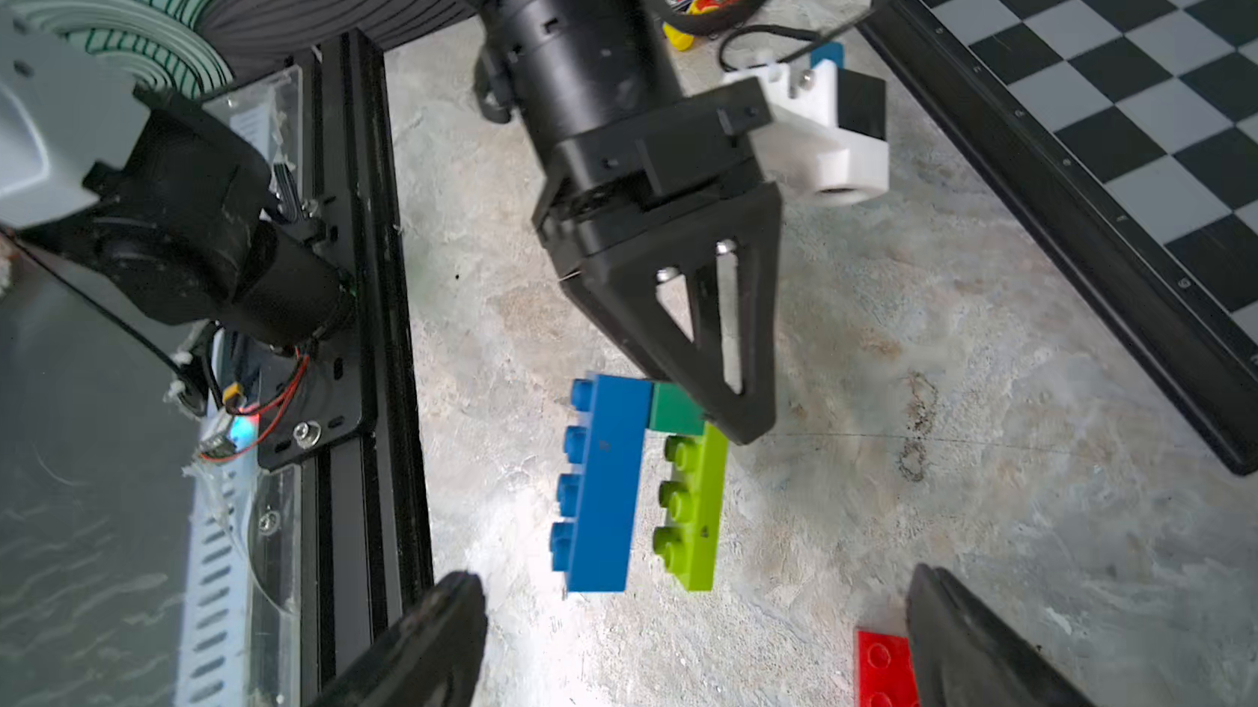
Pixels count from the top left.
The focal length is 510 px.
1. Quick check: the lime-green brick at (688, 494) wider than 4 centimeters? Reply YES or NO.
NO
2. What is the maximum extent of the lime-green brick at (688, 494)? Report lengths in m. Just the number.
0.046
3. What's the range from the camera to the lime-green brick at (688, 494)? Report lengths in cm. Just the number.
17.2
